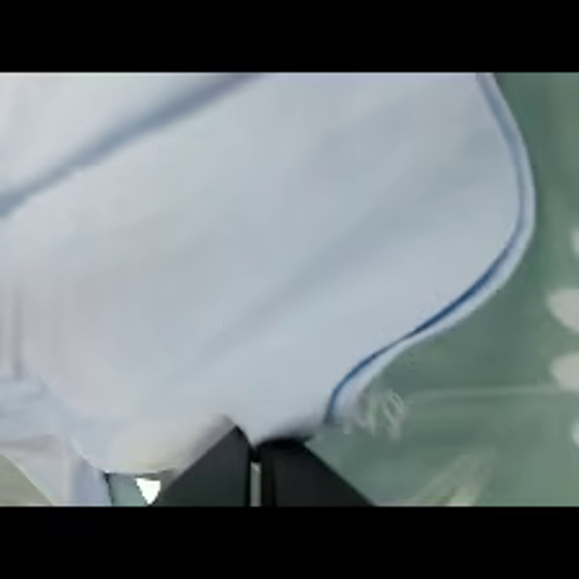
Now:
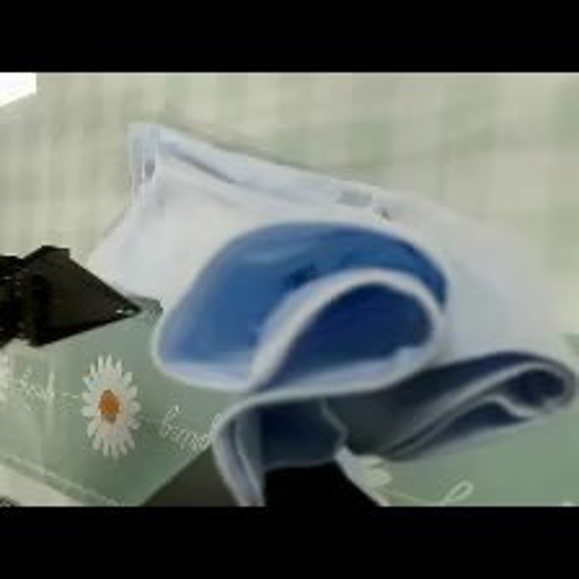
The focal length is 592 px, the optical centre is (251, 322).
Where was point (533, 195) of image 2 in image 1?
out of view
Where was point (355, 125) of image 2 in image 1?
out of view
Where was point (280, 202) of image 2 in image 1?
out of view
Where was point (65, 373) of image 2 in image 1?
out of view
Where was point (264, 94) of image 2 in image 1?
out of view
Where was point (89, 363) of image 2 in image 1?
out of view
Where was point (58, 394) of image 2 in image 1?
out of view
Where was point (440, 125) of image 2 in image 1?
out of view
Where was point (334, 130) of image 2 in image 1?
out of view
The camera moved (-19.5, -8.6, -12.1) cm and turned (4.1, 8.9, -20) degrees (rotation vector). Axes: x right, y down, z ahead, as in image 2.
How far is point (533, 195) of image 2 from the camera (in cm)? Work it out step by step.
In image 1: out of view, so can't triangulate
Estimated depth ≈ 37.2 cm
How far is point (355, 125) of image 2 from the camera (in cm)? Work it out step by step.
In image 1: out of view, so can't triangulate
Estimated depth ≈ 45.4 cm
